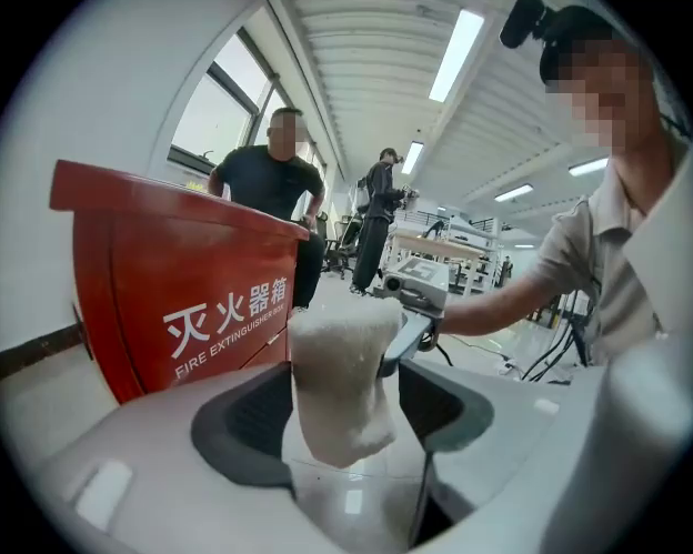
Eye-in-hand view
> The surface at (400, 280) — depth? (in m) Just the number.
0.215
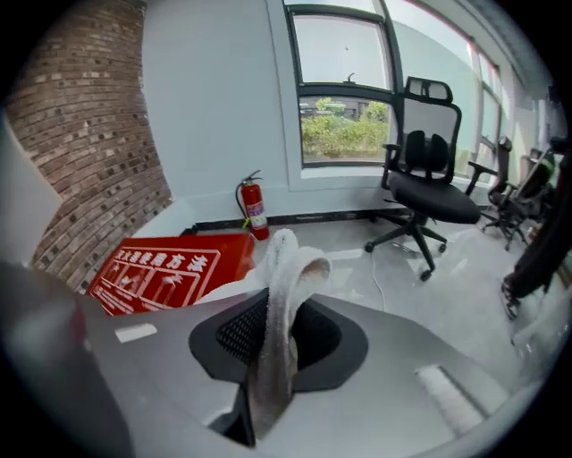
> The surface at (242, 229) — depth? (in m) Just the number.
1.153
